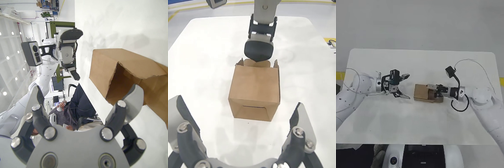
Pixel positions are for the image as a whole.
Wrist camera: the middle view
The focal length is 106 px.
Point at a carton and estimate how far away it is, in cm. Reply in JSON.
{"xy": [255, 90], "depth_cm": 17.0}
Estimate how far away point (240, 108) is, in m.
0.187
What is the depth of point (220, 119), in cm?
22.9
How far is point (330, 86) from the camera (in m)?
0.267
